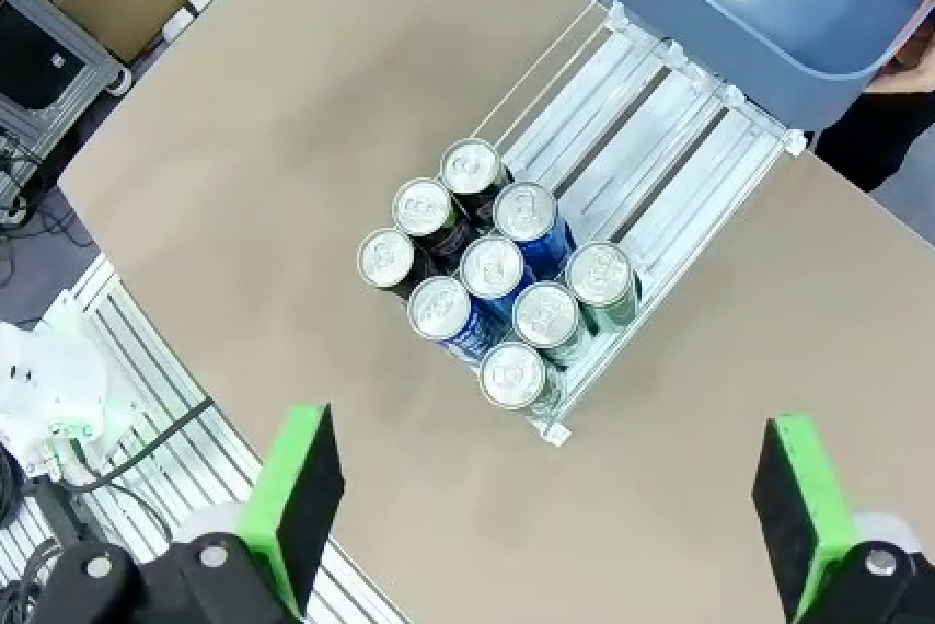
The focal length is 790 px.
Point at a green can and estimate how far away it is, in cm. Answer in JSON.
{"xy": [603, 276], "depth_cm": 60.4}
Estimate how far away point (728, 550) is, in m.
0.648
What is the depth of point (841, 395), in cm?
67.0
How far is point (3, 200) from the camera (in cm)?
182.9
